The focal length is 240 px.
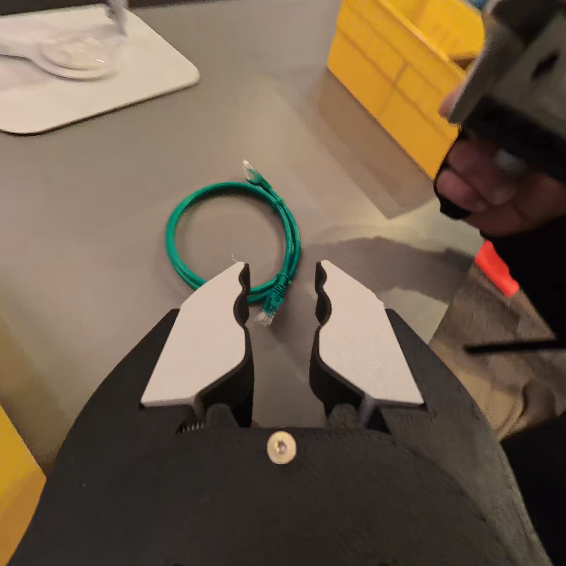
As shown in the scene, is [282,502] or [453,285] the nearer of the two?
[282,502]

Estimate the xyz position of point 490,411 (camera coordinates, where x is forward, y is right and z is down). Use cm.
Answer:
(23.8, 20.8, 12.9)

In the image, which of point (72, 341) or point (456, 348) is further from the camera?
point (456, 348)

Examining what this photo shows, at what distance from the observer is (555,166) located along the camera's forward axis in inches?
5.00

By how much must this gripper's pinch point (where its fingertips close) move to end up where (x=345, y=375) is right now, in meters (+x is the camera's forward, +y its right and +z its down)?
(-0.075, 0.017, 0.036)

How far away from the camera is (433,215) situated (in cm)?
31.7

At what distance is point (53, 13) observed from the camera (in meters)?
0.285

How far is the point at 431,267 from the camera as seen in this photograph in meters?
0.279

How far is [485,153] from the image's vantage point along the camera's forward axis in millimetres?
185

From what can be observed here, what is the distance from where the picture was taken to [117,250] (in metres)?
0.200

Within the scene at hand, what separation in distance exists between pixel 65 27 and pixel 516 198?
1.671 ft

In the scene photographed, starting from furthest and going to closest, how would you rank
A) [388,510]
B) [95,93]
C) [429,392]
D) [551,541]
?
[95,93] → [551,541] → [429,392] → [388,510]

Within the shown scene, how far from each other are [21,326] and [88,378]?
0.195 feet

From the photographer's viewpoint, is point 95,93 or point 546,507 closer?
point 546,507

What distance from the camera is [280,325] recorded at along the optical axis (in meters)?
0.209

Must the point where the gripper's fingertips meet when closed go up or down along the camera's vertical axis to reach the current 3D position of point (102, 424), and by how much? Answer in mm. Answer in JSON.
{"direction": "down", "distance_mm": 44}

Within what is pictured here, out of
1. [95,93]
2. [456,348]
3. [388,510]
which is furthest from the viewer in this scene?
[456,348]

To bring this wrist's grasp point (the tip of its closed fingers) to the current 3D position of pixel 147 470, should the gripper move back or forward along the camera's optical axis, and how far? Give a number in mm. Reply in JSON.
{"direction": "back", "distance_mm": 97}

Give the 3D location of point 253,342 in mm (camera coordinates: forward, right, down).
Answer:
(198, -25, 50)

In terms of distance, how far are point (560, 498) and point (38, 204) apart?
434 mm

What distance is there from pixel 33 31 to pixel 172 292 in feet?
1.138

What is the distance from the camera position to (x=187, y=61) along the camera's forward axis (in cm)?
31.1

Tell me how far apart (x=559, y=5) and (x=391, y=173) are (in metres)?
0.214

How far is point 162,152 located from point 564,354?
196.6 cm

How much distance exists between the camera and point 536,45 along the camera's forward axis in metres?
0.123

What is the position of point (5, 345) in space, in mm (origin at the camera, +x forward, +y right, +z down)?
(159, -186, 42)

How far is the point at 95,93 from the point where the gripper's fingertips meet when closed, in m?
0.300
